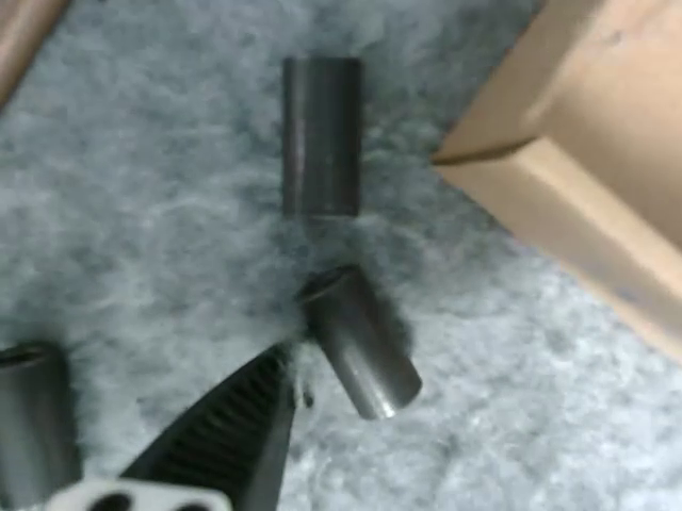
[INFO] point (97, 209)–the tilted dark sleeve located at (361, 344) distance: 7.0cm
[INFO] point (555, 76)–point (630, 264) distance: 3.4cm
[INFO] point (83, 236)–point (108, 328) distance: 2.3cm
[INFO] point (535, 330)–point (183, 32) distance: 11.6cm
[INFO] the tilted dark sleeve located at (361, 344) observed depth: 11.4cm
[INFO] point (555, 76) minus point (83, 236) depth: -4.0cm
